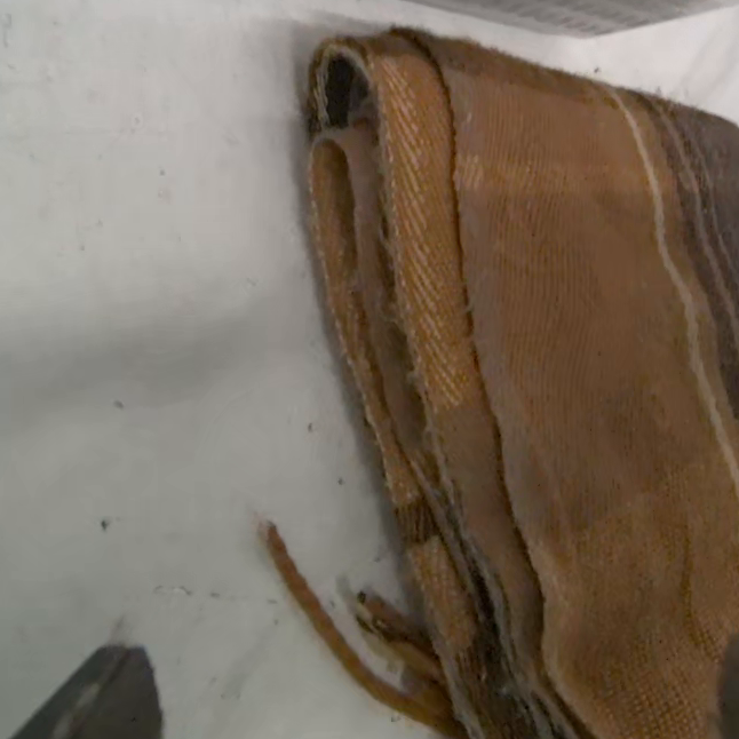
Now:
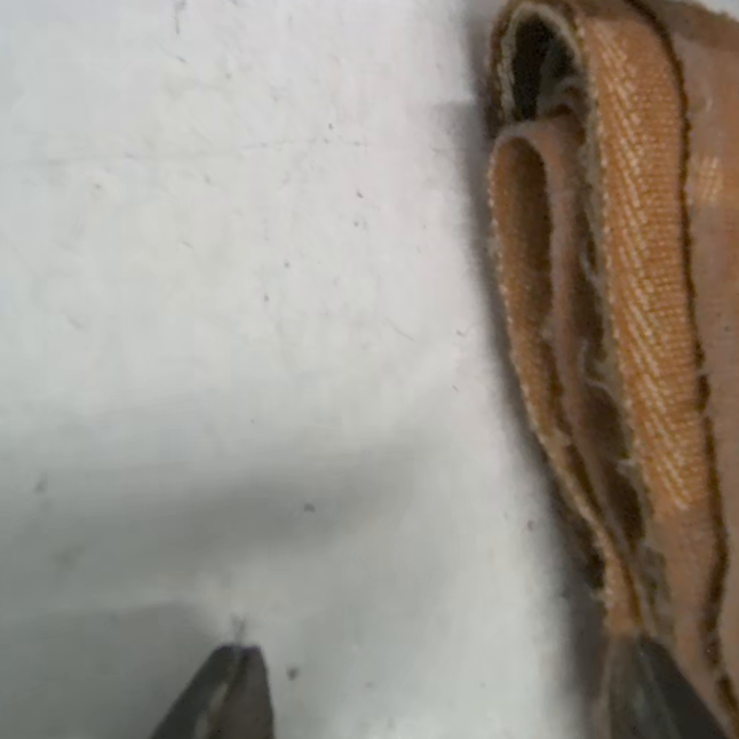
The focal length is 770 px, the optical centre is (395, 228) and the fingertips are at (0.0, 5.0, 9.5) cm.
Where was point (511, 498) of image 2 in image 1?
[295, 407]
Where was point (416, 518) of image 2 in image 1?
[211, 417]
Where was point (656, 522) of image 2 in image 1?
[434, 413]
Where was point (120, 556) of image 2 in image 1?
out of view
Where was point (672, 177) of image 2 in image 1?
[443, 170]
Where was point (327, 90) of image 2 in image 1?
[135, 92]
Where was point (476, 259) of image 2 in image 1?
[295, 230]
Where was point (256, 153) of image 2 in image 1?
[73, 139]
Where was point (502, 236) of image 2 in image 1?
[320, 214]
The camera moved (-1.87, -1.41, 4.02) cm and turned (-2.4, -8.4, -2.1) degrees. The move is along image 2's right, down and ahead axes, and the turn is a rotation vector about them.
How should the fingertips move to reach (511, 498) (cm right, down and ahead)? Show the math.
Same point in image 1: (295, 407)
Lens distortion: small
Without the rotation = (295, 407) rotated by (2.4, 8.4, 2.1) degrees = (403, 370)
Disparity in y = 370 - 498 = -128 px
Pixels from centre = 370 - 228 = 142 px
Depth = (focal length × move down - pixels from centre × move ahead) / disparity = (770 × (-1.41) - 142 × 4.02) / (-128) = (-1085.7 - 570.84) / (-128) = -1656.54 / (-128) = 12.9 cm
Right of the camera ≈ 2.0 cm
Down from the camera ≈ 4.3 cm
From the fingertips = (right, down, depth) - fingertips = (2.0, 4.3, 12.9) - (0.0, 5.0, 9.5) = (2.0, -0.7, 3.4) cm
Is that point where the fingertips would close? no
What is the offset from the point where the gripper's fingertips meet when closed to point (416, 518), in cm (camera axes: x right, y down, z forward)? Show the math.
Same point in image 1: (211, 417)
Lens distortion: small
Without the rotation = (211, 417) rotated by (2.4, 8.4, 2.1) degrees = (322, 374)
Disparity in y = 374 - 518 = -144 px
Pixels from centre = 374 - 228 = 146 px
Depth = (focal length × move down - pixels from centre × move ahead) / disparity = (770 × (-1.41) - 146 × 4.02) / (-144) = (-1085.7 - 586.92) / (-144) = -1672.62 / (-144) = 11.6 cm
Right of the camera ≈ 0.3 cm
Down from the camera ≈ 4.1 cm
From the fingertips = (right, down, depth) - fingertips = (0.3, 4.1, 11.6) - (0.0, 5.0, 9.5) = (0.3, -0.9, 2.1) cm
Is that point where the fingertips would close? no
